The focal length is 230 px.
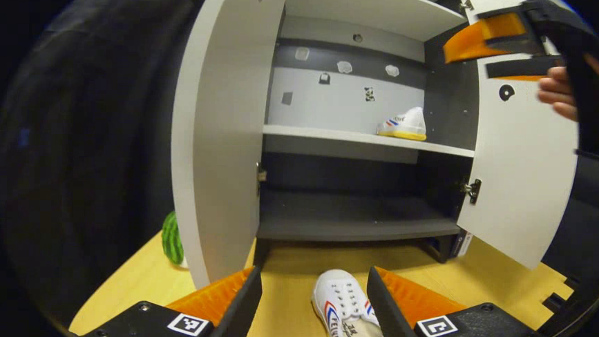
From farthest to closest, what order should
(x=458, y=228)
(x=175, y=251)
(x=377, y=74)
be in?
(x=377, y=74) → (x=458, y=228) → (x=175, y=251)

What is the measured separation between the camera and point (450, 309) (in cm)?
7.0

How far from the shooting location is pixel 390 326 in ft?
0.25

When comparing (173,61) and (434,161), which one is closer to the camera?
(434,161)

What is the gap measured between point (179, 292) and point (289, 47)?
2.414ft

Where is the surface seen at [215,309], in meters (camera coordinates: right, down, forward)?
(-0.046, 0.081, 0.086)

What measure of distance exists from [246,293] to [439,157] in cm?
60.4

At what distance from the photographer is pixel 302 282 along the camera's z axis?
14.37 inches

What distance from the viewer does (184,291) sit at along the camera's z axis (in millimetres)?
292

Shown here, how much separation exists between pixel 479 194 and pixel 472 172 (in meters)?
0.06

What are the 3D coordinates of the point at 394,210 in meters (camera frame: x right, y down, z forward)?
(0.228, 0.116, 0.489)

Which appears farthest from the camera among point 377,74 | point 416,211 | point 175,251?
point 377,74

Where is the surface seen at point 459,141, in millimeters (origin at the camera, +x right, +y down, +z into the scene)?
(396, -82, 440)

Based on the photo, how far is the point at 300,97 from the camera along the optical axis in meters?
0.61

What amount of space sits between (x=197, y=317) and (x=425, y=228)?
17.86 inches

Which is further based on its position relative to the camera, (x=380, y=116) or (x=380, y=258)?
(x=380, y=116)

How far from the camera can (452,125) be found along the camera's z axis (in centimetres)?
47.1

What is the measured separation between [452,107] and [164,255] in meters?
0.82

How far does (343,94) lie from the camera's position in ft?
2.02

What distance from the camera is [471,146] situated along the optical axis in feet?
1.29

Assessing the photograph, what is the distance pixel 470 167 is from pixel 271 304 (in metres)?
0.52

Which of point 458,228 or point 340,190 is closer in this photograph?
point 458,228

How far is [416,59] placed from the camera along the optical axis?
0.59 meters
